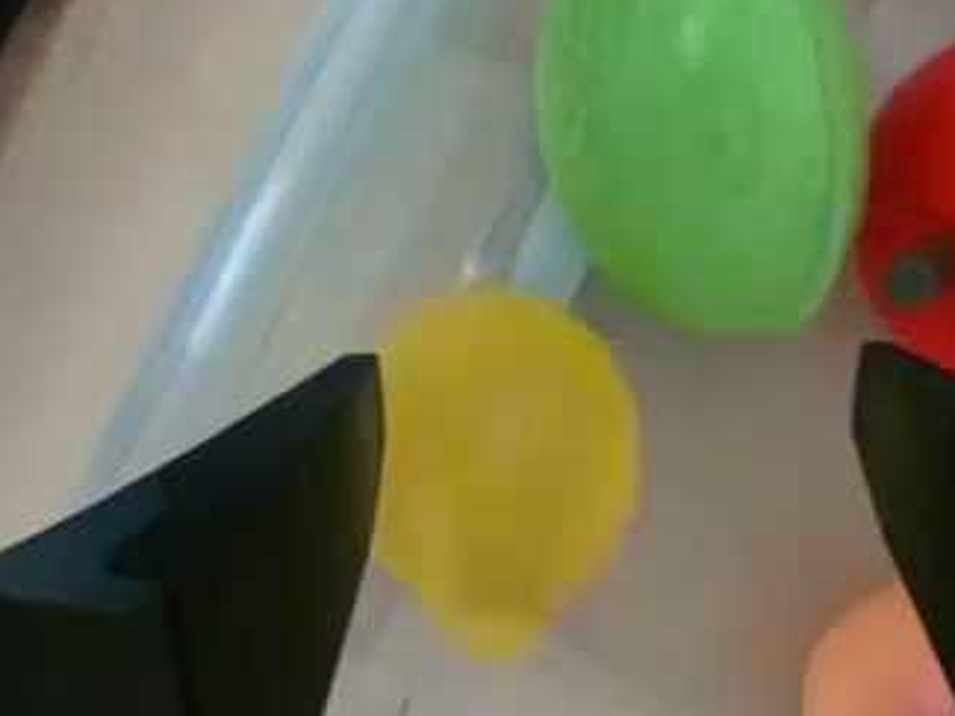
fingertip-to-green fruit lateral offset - Right: 1.4 cm
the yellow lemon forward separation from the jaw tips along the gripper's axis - 1.4 cm
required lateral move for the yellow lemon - Left
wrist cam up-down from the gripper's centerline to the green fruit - Up: 3.1 cm
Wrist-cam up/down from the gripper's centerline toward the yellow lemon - Down
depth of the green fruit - 12.8 cm
